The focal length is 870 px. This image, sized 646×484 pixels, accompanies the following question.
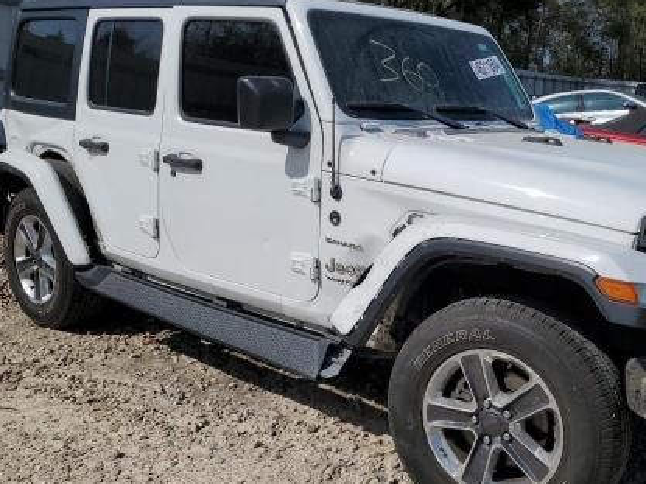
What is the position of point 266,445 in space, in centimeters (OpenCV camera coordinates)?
(-26, 93, 397)

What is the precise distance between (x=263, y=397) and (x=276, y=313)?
2.17 ft

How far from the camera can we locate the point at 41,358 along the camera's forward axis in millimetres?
5037

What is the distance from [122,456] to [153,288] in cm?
104

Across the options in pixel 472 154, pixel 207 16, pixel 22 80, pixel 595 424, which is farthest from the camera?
pixel 22 80

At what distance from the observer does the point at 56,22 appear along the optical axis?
5.29 m

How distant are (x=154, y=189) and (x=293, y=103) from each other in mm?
1164

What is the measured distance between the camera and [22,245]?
220 inches

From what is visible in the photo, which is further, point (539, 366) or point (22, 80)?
point (22, 80)

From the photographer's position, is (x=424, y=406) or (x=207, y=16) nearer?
(x=424, y=406)

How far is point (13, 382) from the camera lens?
4681 mm

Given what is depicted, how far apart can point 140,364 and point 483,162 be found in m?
2.54

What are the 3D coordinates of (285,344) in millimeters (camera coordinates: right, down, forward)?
(-163, 454, 3833)

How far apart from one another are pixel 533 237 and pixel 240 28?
1.84 m

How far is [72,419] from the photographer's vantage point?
13.9 ft

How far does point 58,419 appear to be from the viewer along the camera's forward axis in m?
4.24

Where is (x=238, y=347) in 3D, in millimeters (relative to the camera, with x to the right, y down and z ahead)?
(-389, 493, 4060)

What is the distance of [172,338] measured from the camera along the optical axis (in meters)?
5.41

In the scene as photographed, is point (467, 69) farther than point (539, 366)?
Yes

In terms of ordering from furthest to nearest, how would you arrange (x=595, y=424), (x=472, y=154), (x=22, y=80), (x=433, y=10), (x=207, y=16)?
(x=433, y=10), (x=22, y=80), (x=207, y=16), (x=472, y=154), (x=595, y=424)

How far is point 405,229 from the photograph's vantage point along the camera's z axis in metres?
3.37

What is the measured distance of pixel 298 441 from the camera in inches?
158

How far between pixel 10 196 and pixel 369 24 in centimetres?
296
